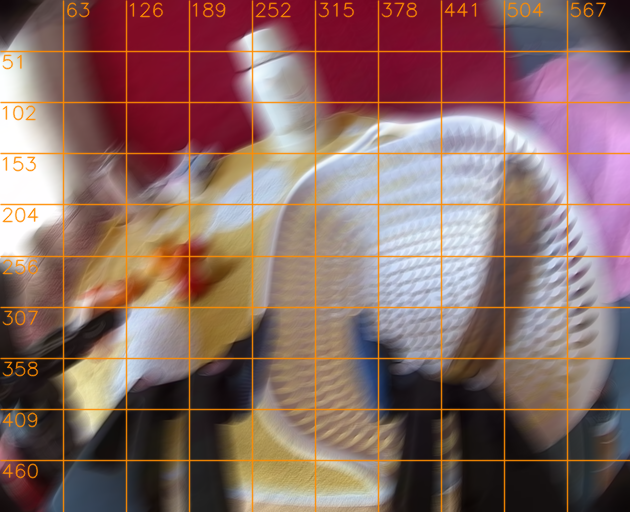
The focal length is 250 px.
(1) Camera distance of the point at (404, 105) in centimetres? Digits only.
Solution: 68.6
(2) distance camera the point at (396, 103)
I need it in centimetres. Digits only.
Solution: 68.6
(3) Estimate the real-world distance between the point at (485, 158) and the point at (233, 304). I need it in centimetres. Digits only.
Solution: 25.3
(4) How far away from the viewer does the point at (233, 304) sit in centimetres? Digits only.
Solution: 22.9
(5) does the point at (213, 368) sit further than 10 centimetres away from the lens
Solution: No
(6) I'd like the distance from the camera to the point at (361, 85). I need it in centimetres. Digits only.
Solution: 67.0
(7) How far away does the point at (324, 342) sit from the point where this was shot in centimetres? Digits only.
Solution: 15.2
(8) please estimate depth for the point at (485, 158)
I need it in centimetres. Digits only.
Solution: 14.1
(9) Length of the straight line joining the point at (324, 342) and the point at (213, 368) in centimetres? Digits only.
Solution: 9.1
